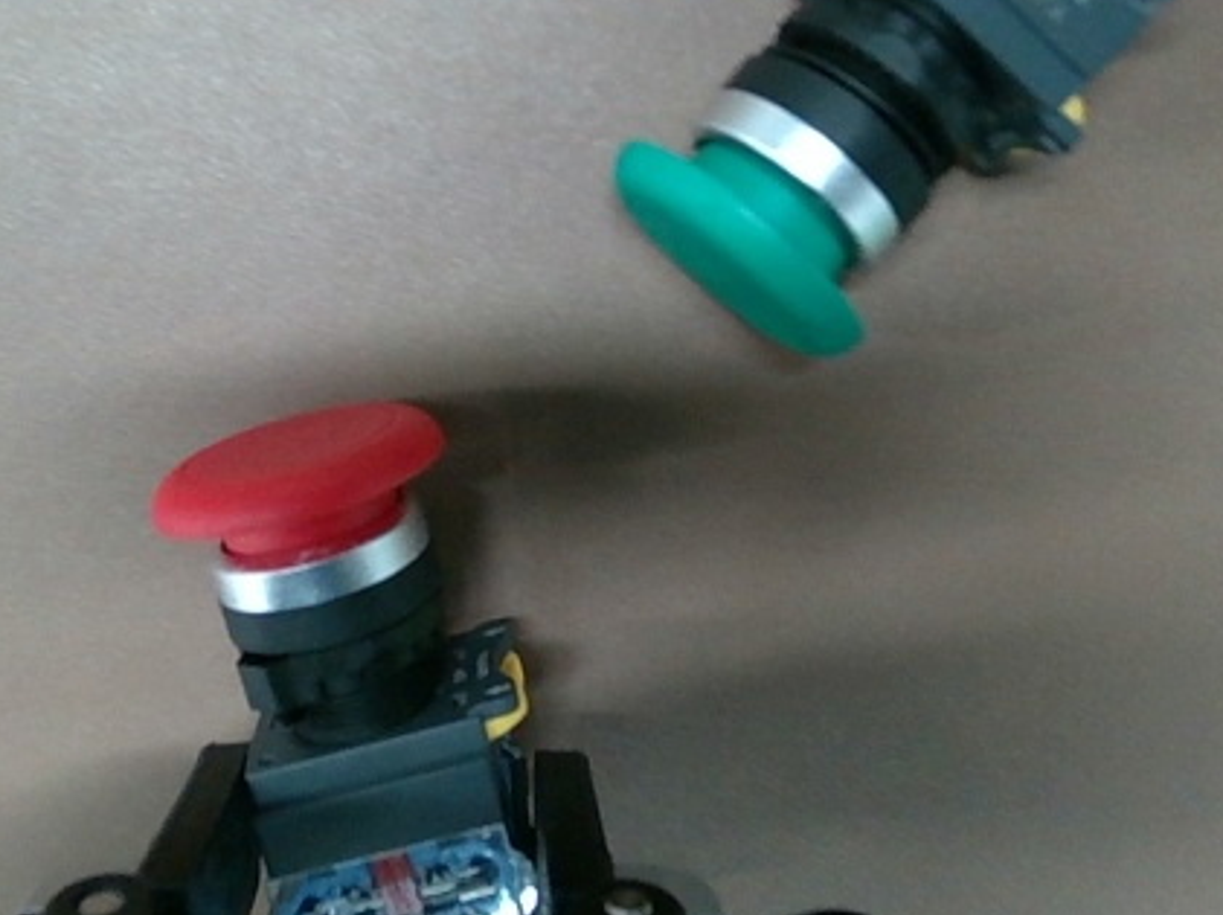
Question: Can u tell how long the red button is
(in centimeters) A rough figure will do. Say it as you would aloud.
Answer: three centimetres

